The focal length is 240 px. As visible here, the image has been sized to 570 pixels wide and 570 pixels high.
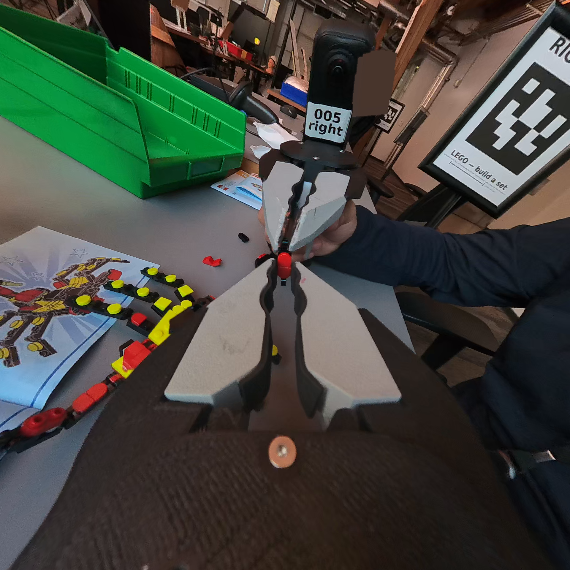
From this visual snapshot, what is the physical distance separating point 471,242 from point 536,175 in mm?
403

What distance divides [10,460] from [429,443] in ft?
0.572

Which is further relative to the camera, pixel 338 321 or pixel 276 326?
pixel 276 326

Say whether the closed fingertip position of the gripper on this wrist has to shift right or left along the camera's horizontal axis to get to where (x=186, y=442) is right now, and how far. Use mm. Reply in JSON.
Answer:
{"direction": "left", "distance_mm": 21}

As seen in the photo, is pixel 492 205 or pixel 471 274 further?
pixel 492 205

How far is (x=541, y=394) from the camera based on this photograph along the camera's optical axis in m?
0.258

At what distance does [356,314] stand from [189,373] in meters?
0.061

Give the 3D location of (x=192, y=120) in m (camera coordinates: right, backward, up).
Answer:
(-0.159, -0.410, 0.283)

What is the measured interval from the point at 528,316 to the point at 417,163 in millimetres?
5591

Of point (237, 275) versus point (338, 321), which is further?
point (237, 275)

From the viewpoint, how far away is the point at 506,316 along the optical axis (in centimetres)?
246.7

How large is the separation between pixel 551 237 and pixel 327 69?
1.155 feet

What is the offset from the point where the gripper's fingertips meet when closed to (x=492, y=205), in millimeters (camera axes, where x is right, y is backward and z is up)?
(530, -458, 187)

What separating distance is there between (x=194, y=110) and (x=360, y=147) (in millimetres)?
3561

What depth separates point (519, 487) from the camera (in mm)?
234

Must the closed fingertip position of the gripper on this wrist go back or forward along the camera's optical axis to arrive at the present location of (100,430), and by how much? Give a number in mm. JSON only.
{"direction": "back", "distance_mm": 95}

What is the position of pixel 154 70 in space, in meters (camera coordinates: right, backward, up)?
(-0.214, -0.393, 0.352)

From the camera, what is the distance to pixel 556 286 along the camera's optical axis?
0.293 m

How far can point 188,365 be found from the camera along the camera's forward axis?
72 millimetres

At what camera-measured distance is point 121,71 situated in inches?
16.17

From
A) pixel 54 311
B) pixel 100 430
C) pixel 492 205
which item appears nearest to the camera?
pixel 100 430

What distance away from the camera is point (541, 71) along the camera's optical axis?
0.472 metres

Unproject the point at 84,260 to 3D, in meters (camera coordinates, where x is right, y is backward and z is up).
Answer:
(-0.168, -0.201, 0.021)

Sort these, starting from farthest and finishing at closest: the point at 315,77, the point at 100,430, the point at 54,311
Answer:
the point at 315,77 > the point at 54,311 > the point at 100,430

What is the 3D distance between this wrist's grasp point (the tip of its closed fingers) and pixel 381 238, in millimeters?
229

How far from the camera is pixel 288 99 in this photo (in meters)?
2.190

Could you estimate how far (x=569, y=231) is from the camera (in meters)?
0.299
